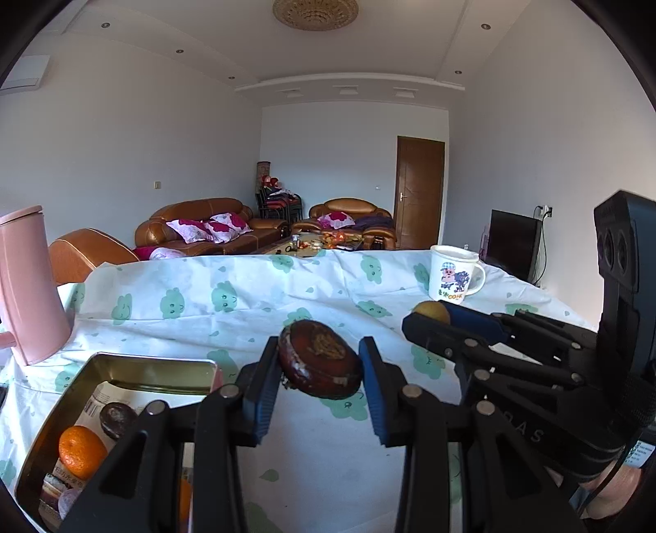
In terms of distance from the camera, is the dark brown fruit seen at (317, 361) closer or farther than the white cartoon mug?
closer
Compared with 8.8 centimeters, is the dark brown fruit seen at (317, 361) narrower?
yes
Which side is the dark brown fruit seen at (317, 361) on compared to the white cartoon mug in the image, right or left?
left
Assuming the white cartoon mug stays put, should the dark brown fruit seen at (317, 361) be carried down or up in the picture to reach it?
up
